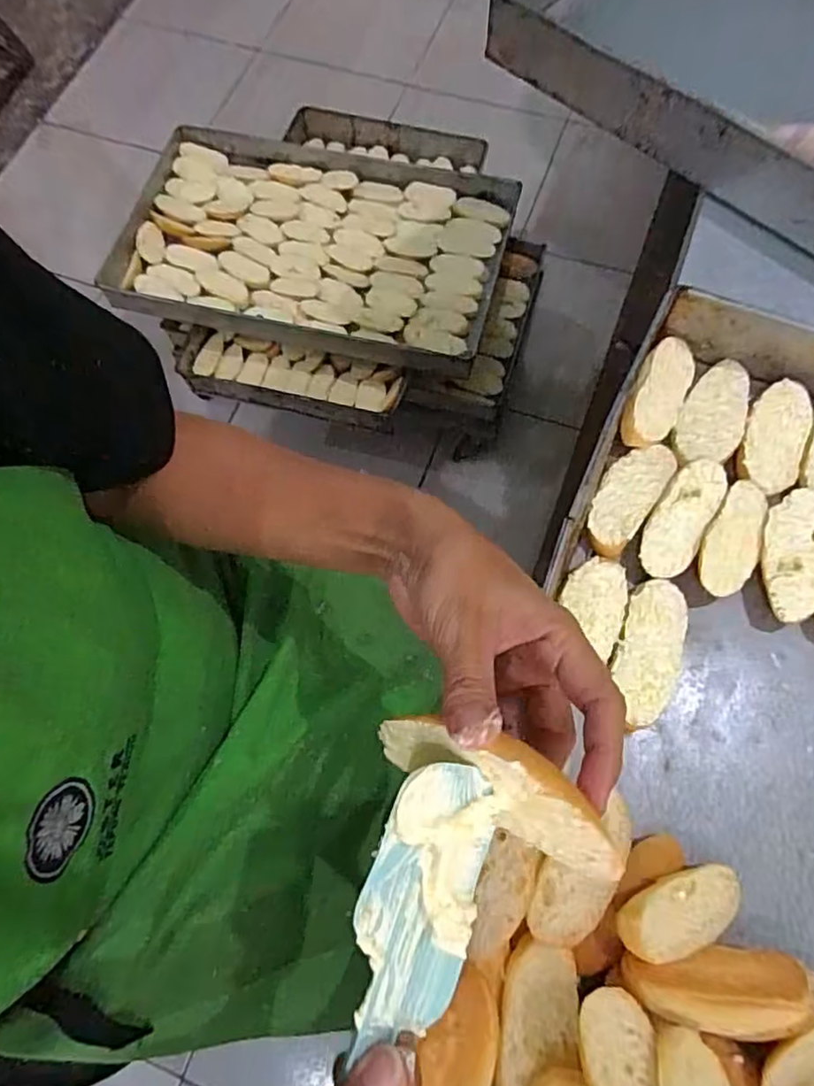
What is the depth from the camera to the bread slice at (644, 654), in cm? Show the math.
Opposite edges: (666, 580), (632, 731)
Physical span across the line of sight ≈ 10.3 cm
Span in the image = sqrt((666 - 632)^2 + (731 - 580)^2) = 155 px
Focal length ≈ 610 px
Depth = focal length * physical span / span in the image = 610 * 10.3 / 155 = 40.5 cm
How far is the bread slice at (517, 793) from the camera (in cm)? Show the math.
Opposite edges: (381, 723), (625, 868)
Physical span across the line of sight ≈ 10.6 cm
Span in the image = sqrt((625 - 381)^2 + (868 - 723)^2) = 284 px
Depth = focal length * physical span / span in the image = 610 * 10.6 / 284 = 22.8 cm
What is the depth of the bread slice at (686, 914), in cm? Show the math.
Opposite edges: (622, 944), (739, 881)
Physical span across the line of sight ≈ 7.3 cm
Span in the image = sqrt((739 - 622)^2 + (944 - 881)^2) = 133 px
Depth = focal length * physical span / span in the image = 610 * 7.3 / 133 = 33.5 cm
